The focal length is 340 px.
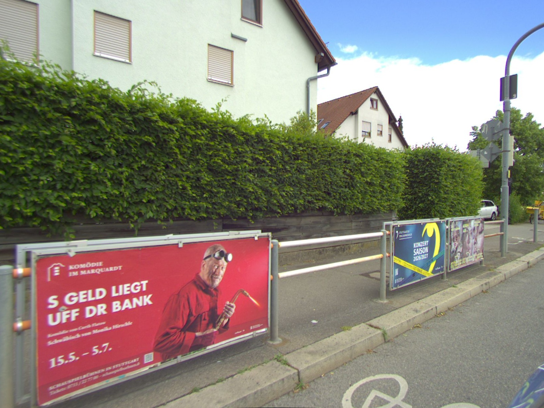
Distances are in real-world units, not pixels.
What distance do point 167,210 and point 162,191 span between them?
29 cm

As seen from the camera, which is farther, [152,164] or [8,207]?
[152,164]

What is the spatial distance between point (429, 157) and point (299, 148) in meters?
6.16

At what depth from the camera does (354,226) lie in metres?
8.63

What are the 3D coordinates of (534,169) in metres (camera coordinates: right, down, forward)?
(18.19, -2.32, 23.07)

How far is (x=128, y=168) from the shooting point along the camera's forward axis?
15.9 ft

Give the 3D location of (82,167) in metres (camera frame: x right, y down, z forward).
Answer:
(-2.32, -0.43, 4.17)

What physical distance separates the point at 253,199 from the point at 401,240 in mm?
2497

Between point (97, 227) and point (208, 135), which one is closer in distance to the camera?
point (97, 227)

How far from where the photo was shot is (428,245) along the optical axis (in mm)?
5505

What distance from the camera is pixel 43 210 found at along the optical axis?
3.97 metres

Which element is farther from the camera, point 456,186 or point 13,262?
point 456,186

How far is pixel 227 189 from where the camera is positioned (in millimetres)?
5565

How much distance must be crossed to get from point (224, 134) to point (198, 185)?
0.94 meters

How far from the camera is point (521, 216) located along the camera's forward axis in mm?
20088

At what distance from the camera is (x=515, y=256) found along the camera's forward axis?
833 centimetres

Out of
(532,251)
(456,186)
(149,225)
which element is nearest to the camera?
(149,225)

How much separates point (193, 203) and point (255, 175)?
131 centimetres

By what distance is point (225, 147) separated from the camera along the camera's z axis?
5.43m

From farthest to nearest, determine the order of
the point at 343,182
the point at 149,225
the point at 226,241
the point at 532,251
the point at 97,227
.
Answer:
the point at 532,251
the point at 343,182
the point at 226,241
the point at 149,225
the point at 97,227

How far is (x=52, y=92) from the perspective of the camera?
12.9 feet

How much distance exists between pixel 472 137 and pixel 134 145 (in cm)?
2804

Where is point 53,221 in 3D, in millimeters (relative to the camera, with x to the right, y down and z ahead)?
(-2675, 206, 4194)
